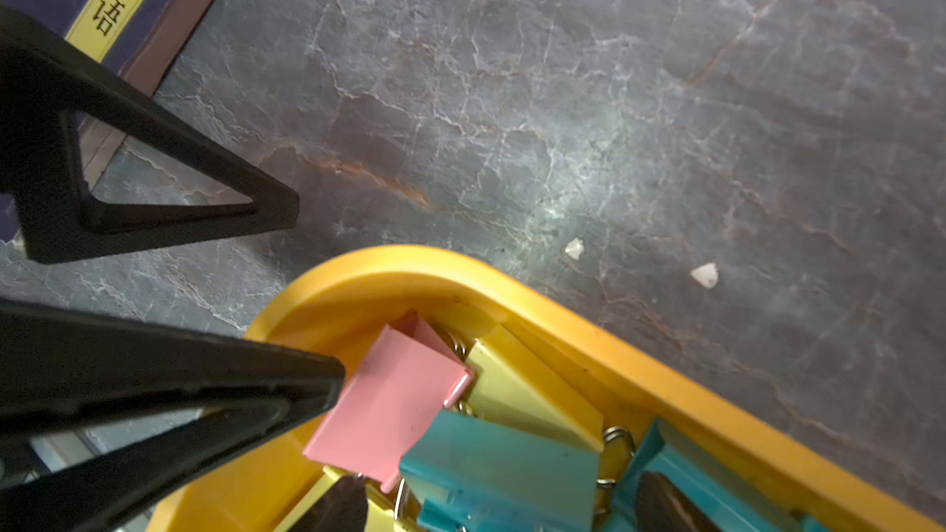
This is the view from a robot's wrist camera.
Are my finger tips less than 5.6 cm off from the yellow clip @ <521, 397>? yep
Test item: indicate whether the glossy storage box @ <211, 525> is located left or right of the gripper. left
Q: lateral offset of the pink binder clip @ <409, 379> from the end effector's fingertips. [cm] left 2.7 cm
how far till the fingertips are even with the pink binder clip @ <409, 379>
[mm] 23 mm
